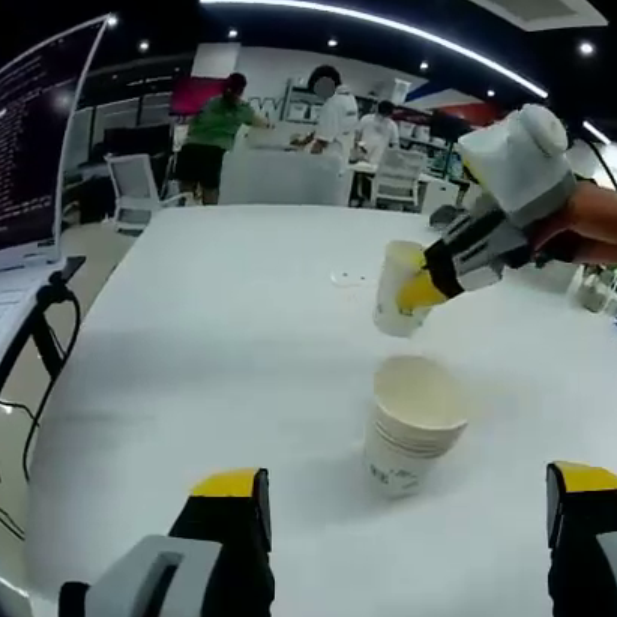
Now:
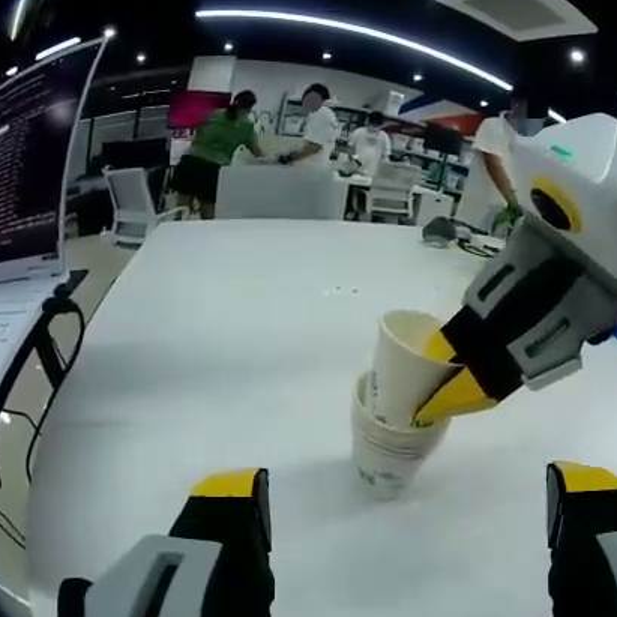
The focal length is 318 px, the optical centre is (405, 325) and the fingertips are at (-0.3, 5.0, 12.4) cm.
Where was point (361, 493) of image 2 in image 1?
[372, 491]
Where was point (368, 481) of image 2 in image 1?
[380, 479]
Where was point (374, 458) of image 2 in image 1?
[388, 456]
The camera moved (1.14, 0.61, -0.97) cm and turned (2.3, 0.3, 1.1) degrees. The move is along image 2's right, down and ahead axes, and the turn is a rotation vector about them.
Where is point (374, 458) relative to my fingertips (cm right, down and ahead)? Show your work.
Match in image 1: (388, 456)
Lens distortion: small
With the camera's turn undone = (388, 456) rotated by (-2.3, -0.3, -1.1) degrees = (389, 472)
Disparity in x = 389 - 374 = 15 px
Pixels from centre = 389 - 405 = -16 px
Depth = (focal length · move right - pixels from centre · move ahead) / disparity = (318 · 1.14 - (-16) · (-0.97)) / 15 = (362.52 - 15.52) / 15 = 347 / 15 = 23.1 cm
Right of the camera ≈ -2.4 cm
Down from the camera ≈ 10.4 cm
Offset = (right, down, depth) - fingertips = (-2.4, 10.4, 23.1) - (-0.3, 5.0, 12.4) = (-2.1, 5.4, 10.7) cm
Between the fingers? no
